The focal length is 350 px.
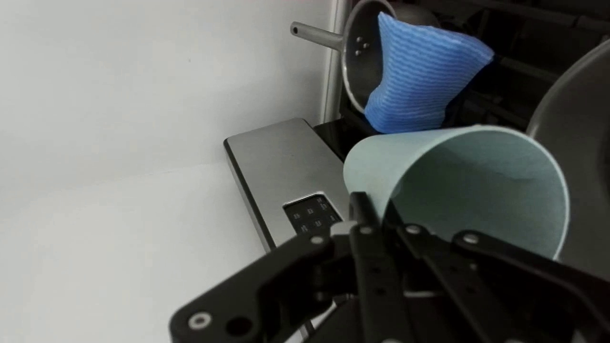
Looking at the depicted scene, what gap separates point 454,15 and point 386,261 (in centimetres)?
46.0

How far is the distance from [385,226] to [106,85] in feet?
2.267

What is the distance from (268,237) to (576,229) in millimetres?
349

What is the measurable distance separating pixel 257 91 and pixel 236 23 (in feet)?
0.499

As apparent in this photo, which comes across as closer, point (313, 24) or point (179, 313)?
point (179, 313)

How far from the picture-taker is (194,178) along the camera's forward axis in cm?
76.8

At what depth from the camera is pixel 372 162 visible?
183mm

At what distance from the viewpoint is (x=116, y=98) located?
0.680m

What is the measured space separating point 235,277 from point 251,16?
687 mm

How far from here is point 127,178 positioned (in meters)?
0.774

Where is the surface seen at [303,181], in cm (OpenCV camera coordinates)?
(-0.7, 1.3, 58.2)

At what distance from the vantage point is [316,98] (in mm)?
861

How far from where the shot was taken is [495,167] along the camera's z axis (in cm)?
18.4

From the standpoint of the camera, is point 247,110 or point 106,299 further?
point 247,110

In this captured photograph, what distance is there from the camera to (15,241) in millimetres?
626

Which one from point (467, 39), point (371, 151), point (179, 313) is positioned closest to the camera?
point (179, 313)

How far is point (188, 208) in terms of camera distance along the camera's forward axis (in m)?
0.691

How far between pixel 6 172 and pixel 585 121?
2.955 ft

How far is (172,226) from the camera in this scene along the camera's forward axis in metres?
0.651

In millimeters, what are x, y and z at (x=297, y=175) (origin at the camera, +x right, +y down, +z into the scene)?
(-17, 4, 597)

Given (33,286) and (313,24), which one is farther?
(313,24)

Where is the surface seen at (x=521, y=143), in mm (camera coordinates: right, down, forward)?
(95, -13, 156)

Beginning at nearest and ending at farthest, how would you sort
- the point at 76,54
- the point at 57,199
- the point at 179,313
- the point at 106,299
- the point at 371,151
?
the point at 179,313 → the point at 371,151 → the point at 106,299 → the point at 76,54 → the point at 57,199
